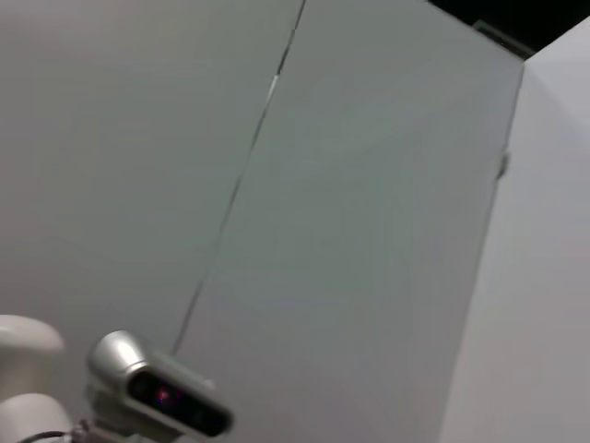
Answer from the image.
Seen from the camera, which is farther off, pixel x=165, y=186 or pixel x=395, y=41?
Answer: Pixel x=395, y=41
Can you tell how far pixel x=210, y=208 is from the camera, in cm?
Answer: ~72.1 centimetres
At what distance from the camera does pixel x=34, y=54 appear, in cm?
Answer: ~66.3 centimetres
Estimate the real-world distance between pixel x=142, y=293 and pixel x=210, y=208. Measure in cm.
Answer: ~13.6 centimetres
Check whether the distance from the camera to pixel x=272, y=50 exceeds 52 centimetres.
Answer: Yes
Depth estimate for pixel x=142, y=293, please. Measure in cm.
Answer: ~67.2 centimetres
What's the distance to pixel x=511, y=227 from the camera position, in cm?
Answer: ~84.9 centimetres
